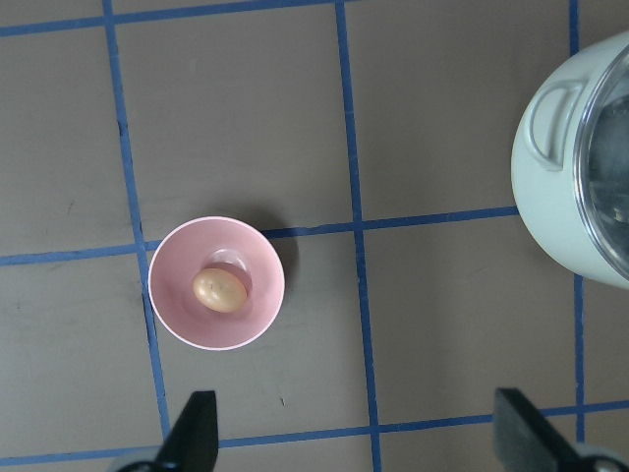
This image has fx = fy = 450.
<question>What's the depth to point column 541, row 142 in centimeters? Digits only.</question>
<answer>40.6</answer>
<question>Checking: how far is point column 129, row 371 from my camera right now in centimeters? Digits only.</question>
<answer>51.9</answer>
<question>farther from camera: point column 211, row 422 than point column 322, row 148? (Y/N)</question>
<answer>N</answer>
<question>Is point column 393, row 388 less than 100 cm from the camera? (Y/N)</question>
<answer>Y</answer>
